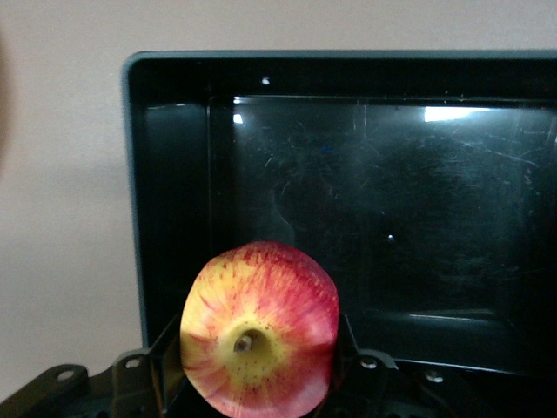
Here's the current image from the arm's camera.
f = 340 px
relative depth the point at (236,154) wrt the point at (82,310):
-0.063 m.
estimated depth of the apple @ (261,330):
0.127 m.
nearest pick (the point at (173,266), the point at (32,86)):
The point at (173,266).
